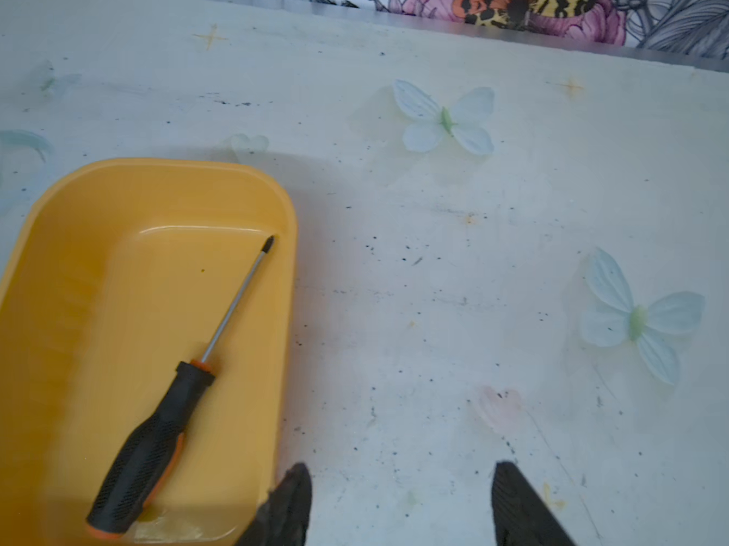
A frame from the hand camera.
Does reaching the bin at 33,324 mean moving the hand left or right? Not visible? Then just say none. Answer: left
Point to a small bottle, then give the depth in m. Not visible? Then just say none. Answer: none
